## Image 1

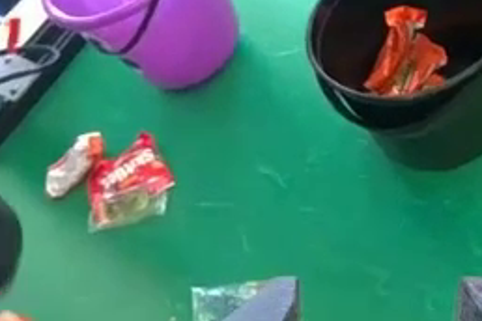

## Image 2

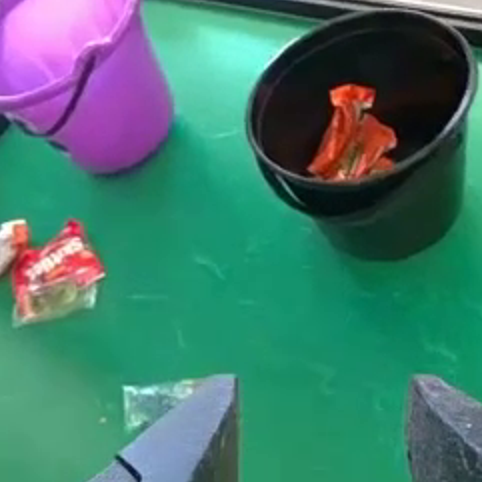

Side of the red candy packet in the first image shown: left.
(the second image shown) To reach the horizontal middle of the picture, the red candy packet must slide right.
